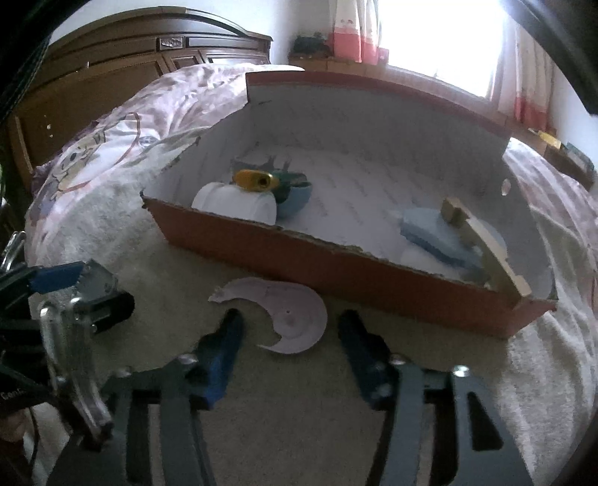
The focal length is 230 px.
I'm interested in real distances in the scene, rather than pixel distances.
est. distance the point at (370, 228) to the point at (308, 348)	10 centimetres
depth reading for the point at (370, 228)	16 centimetres
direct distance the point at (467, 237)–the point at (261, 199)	12 centimetres
